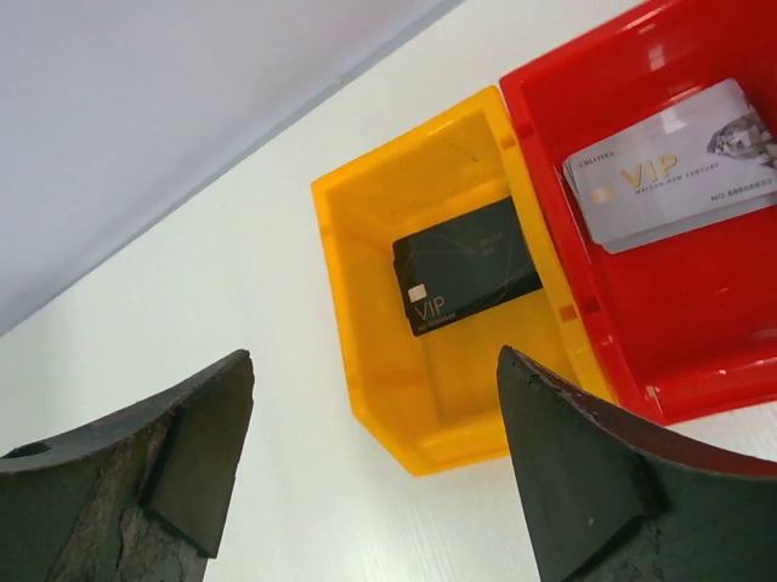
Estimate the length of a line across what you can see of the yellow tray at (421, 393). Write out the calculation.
True size ≈ 18.0 cm
Edge pixels: (386, 144), (501, 454)
Apparent size = √((501 - 386)² + (454 - 144)²) = 331 px
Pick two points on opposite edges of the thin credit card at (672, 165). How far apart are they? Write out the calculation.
True size ≈ 6.3 cm
Edge pixels: (650, 118), (701, 225)
Apparent size = √((701 - 650)² + (225 - 118)²) = 119 px
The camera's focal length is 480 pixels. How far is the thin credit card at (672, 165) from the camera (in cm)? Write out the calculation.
Distance from the camera = focal length × true size / apparent size = 480 × 6.3 / 119 = 25.4 cm
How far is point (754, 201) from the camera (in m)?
0.227
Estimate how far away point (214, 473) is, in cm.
11.3
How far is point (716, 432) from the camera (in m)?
0.231
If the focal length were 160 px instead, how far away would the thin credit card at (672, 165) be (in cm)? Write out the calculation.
Distance from the camera = focal length × true size / apparent size = 160 × 6.3 / 119 = 8.5 cm
